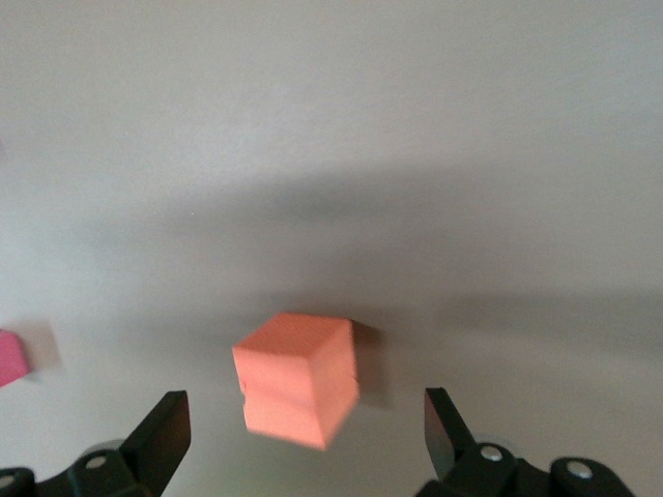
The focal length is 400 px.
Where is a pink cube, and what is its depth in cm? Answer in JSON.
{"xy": [15, 368], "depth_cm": 45.8}
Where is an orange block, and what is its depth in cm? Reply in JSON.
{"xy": [295, 367], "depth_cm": 23.1}
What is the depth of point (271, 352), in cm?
24.0
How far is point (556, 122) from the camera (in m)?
0.208
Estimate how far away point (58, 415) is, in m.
0.502
